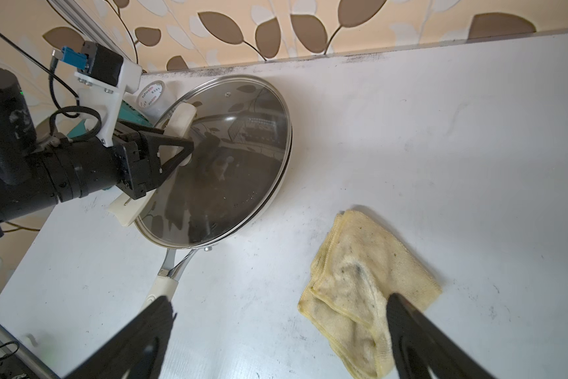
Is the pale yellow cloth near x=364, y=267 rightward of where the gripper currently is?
yep
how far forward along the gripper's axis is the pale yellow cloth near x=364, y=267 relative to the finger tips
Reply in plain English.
14.4 cm more.
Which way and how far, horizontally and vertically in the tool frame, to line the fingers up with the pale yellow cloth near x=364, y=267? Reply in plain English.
Shift 11.4 cm right and 12.5 cm down.
